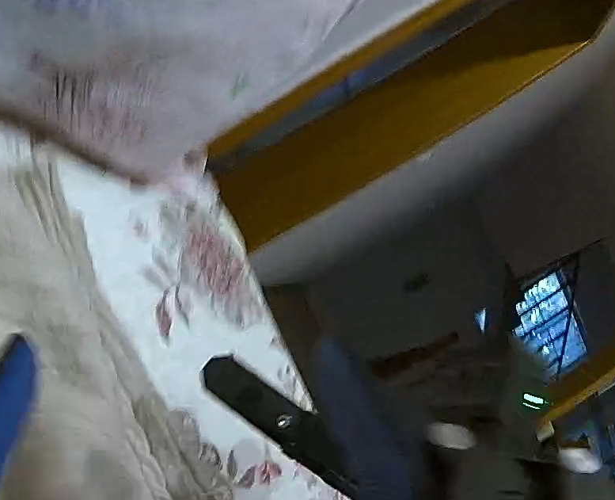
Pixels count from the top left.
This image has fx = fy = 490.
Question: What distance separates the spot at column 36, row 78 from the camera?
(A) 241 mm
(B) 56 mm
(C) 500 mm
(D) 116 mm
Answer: A

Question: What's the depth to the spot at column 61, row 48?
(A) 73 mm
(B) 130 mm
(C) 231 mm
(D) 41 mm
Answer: C

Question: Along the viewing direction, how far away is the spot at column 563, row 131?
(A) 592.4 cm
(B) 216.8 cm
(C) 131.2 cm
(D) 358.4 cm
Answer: D

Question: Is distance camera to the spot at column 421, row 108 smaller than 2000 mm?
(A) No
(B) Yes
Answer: B

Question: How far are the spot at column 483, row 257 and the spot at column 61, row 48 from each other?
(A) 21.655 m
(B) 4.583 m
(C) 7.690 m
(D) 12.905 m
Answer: B

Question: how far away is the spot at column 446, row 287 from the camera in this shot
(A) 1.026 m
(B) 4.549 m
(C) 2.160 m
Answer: B

